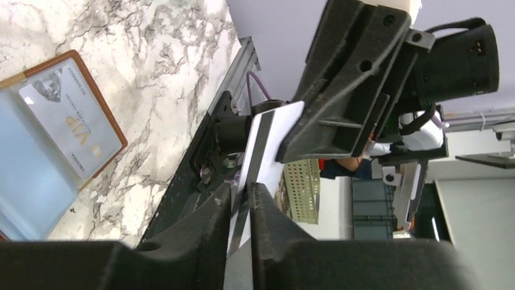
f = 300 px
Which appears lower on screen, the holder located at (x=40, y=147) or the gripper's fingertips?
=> the gripper's fingertips
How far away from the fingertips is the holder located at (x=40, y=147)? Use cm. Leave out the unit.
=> 17.2
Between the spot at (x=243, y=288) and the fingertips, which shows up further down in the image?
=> the spot at (x=243, y=288)
